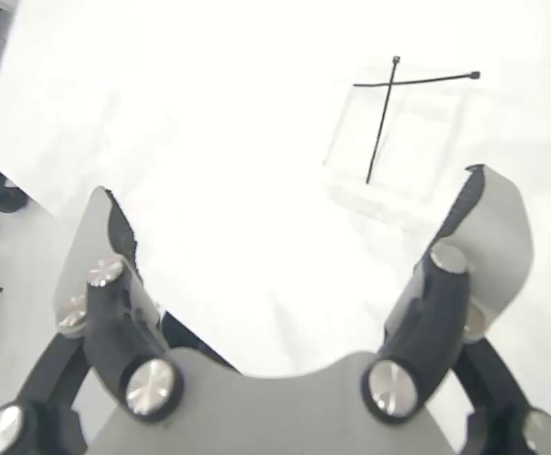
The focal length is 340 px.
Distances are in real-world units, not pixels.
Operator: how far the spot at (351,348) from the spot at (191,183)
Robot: roughly 0.218 m
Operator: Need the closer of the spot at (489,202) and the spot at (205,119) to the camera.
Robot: the spot at (489,202)
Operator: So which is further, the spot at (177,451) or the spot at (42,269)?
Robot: the spot at (42,269)
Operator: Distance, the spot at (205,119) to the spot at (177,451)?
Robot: roughly 0.313 m
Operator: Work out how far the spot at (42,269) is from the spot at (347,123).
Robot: roughly 1.842 m
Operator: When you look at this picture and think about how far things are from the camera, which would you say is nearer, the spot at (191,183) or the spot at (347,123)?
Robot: the spot at (347,123)
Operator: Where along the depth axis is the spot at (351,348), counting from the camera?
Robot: roughly 0.270 m
